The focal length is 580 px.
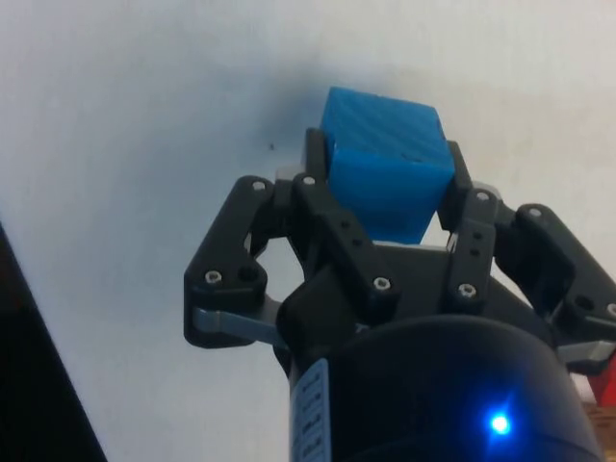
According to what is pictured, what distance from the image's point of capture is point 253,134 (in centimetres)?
32.0

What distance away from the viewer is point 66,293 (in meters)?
0.403

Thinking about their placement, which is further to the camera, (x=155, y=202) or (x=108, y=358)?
(x=108, y=358)

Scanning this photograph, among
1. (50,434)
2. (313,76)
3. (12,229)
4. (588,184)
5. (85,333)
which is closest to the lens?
(313,76)

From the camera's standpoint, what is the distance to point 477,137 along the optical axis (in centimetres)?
32.0

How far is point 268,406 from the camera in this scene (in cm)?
48.5

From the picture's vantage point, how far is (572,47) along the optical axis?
0.287 meters

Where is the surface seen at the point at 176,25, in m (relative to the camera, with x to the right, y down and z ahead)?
(-0.064, -0.104, 0.283)

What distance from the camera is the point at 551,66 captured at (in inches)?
11.54

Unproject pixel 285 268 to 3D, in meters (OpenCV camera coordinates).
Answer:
(-0.016, 0.018, 0.384)

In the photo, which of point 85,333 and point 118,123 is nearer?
point 118,123

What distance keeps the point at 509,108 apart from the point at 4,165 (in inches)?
11.06

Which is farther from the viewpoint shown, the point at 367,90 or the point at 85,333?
the point at 85,333

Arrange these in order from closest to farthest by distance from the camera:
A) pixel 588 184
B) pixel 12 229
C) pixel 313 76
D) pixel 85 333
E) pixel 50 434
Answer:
pixel 313 76
pixel 588 184
pixel 12 229
pixel 85 333
pixel 50 434

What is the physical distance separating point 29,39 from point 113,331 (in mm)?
215

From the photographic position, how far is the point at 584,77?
297 mm

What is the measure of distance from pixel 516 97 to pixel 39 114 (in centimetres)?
25.1

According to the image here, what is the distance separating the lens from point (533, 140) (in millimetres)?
320

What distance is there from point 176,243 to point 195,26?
0.461ft

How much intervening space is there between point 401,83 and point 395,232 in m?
0.117

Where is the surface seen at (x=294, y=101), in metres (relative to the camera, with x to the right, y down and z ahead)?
(-0.008, -0.073, 0.307)

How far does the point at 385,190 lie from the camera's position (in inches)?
7.90

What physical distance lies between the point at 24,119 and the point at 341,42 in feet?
0.571
